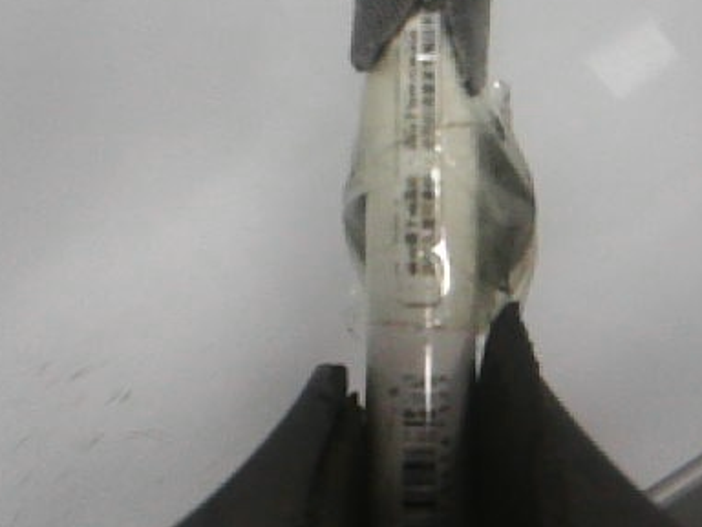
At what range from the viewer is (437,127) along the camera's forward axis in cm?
12.0

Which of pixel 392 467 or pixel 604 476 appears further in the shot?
pixel 392 467

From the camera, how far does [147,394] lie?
1.050 feet

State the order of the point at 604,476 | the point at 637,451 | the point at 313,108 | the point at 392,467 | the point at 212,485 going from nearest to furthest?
the point at 604,476 → the point at 392,467 → the point at 313,108 → the point at 212,485 → the point at 637,451

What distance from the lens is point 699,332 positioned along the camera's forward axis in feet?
1.154

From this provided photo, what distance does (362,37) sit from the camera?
0.403 feet

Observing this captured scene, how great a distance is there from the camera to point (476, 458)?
116 mm

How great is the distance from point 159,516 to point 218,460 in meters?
0.036

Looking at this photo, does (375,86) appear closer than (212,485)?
Yes

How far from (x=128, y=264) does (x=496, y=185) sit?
183mm

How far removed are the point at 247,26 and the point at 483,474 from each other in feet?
0.527

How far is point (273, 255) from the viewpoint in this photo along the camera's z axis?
0.956 feet

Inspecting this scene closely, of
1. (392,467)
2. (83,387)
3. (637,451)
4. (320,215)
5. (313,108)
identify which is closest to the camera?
(392,467)

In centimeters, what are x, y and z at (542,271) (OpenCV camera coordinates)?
(6.9, 0.3, 31.8)

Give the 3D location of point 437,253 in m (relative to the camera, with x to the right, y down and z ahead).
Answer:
(0.011, -0.001, 0.117)

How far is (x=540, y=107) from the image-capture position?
273mm

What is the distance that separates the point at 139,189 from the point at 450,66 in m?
0.164

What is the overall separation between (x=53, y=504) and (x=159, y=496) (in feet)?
0.122

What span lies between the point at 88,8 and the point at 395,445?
0.161 metres

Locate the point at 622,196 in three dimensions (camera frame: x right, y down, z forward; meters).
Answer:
(0.094, -0.023, 0.302)

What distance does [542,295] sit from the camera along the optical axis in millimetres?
326

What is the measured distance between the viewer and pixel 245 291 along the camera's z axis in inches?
11.78

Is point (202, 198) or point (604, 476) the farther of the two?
point (202, 198)
